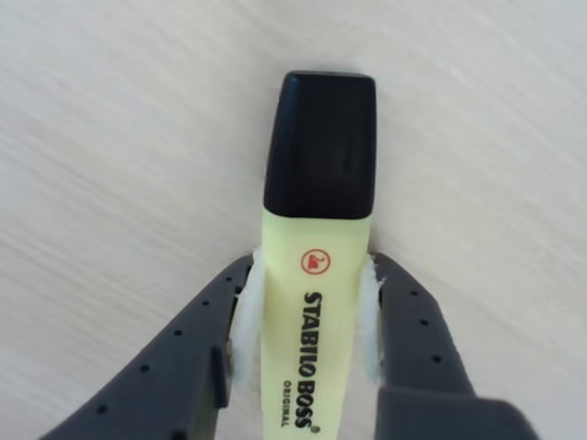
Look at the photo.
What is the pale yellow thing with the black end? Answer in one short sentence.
It is a Stabilo Boss highlighter.
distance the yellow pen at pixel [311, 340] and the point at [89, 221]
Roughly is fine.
10 centimetres
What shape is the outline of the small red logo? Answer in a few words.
A circle
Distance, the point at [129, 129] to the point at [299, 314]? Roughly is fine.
9 centimetres
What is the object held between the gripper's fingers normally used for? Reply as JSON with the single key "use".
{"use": "highlighting text on paper"}
